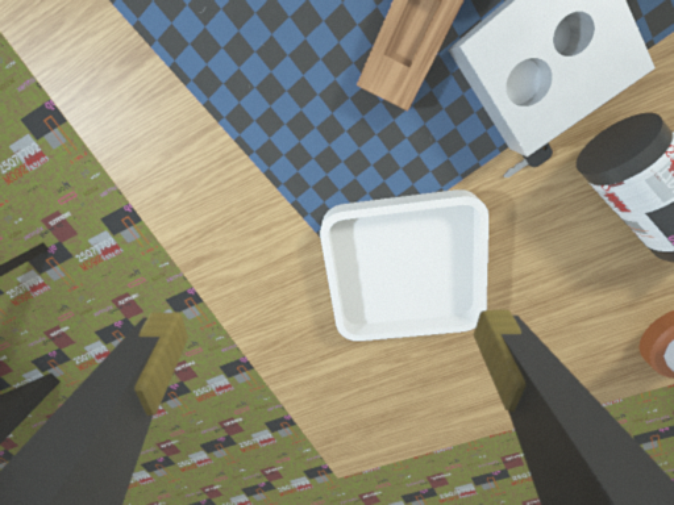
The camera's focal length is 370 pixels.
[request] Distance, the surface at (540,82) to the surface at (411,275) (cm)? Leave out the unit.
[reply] 21.0
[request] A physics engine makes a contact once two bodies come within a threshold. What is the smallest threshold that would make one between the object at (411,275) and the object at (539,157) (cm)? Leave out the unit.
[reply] 3.0
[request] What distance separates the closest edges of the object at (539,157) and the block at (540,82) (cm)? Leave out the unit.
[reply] 0.7
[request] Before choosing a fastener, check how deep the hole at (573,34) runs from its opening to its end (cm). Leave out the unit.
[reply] 3.4
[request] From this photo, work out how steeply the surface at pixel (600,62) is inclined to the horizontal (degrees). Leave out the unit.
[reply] 0
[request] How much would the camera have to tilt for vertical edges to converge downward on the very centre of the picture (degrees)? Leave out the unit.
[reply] 25
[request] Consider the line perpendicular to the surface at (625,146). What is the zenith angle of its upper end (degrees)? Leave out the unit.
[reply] 90
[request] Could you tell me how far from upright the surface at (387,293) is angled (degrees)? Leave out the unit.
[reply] 90
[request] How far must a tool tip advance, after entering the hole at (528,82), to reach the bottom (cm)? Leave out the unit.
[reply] 2.0
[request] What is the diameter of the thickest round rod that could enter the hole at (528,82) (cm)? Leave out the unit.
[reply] 3.4
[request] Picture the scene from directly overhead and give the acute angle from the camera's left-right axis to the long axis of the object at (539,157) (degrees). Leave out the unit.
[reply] 40
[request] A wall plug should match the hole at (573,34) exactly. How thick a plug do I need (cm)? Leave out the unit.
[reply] 2.9
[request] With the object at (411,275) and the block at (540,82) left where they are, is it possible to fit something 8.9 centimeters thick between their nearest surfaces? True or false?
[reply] false
